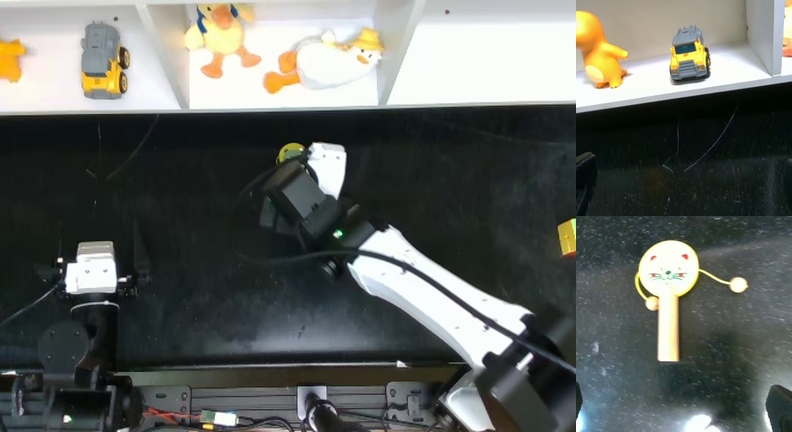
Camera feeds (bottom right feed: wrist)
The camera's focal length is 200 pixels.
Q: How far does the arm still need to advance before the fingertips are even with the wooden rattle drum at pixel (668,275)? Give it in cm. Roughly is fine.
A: around 9 centimetres
